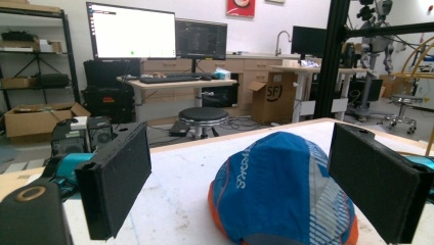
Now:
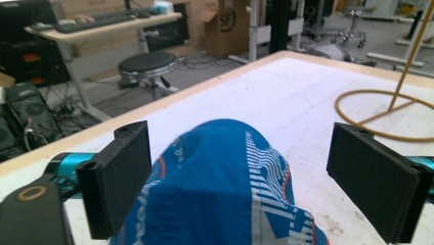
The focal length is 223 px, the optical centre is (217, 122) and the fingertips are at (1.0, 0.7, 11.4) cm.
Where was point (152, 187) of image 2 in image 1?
[253, 146]
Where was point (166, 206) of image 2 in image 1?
[261, 155]
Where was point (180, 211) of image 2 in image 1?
[269, 158]
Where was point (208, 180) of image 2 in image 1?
[285, 145]
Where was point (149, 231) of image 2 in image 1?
[250, 167]
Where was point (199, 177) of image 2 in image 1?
[280, 144]
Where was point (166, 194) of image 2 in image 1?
[262, 149]
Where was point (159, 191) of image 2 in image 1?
[257, 148]
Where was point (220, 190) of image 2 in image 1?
[292, 149]
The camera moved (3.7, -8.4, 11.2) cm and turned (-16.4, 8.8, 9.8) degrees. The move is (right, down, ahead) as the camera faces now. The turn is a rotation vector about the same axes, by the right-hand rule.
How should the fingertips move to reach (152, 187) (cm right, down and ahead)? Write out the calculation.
In image 1: (253, 146)
Lens distortion: small
Corrected for the turn = (253, 146) rotated by (16.4, -8.8, -9.8) degrees = (217, 78)
Shift in y = 78 - 187 = -109 px
Pixels from centre = 78 - 122 = -44 px
Depth = (focal length * move down - pixels from centre * move ahead) / shift = (223 * (-8.4) - (-44) * 11.2) / (-109) = (-1873.2 - (-492.8)) / (-109) = -1380.4 / (-109) = 12.7 cm
Right of the camera = (x - centre x) * depth / focal length = (152 - 217) * 12.7 / 223 = -3.7 cm
Down from the camera = (y - centre y) * depth / focal length = (187 - 122) * 12.7 / 223 = 3.7 cm
Offset = (right, down, depth) - fingertips = (-3.7, 3.7, 12.7) - (1.0, 0.7, 11.4) = (-4.7, 3.0, 1.3) cm
Is that point where the fingertips would close? no
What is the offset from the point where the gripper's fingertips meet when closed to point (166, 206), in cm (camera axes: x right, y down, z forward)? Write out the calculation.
In image 1: (261, 155)
Lens distortion: small
Corrected for the turn = (261, 155) rotated by (16.4, -8.8, -9.8) degrees = (226, 86)
Shift in y = 86 - 206 = -120 px
Pixels from centre = 86 - 122 = -36 px
Depth = (focal length * move down - pixels from centre * move ahead) / shift = (223 * (-8.4) - (-36) * 11.2) / (-120) = (-1873.2 - (-403.2)) / (-120) = -1470 / (-120) = 12.2 cm
Right of the camera = (x - centre x) * depth / focal length = (166 - 217) * 12.2 / 223 = -2.8 cm
Down from the camera = (y - centre y) * depth / focal length = (206 - 122) * 12.2 / 223 = 4.6 cm
Offset = (right, down, depth) - fingertips = (-2.8, 4.6, 12.2) - (1.0, 0.7, 11.4) = (-3.8, 3.9, 0.8) cm
Is that point where the fingertips would close? no
